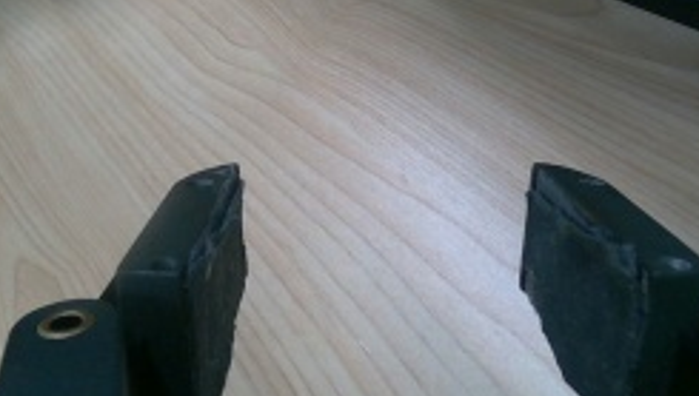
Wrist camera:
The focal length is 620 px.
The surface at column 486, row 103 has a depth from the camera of 215mm.
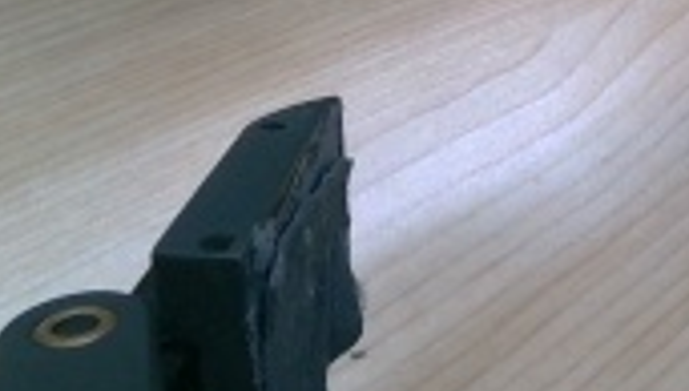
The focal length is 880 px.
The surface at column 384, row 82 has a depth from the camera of 202mm.
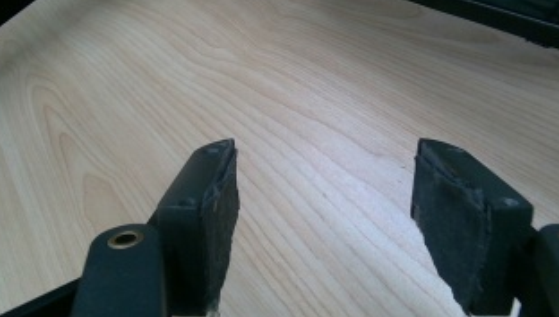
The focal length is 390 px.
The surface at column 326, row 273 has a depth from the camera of 175mm.
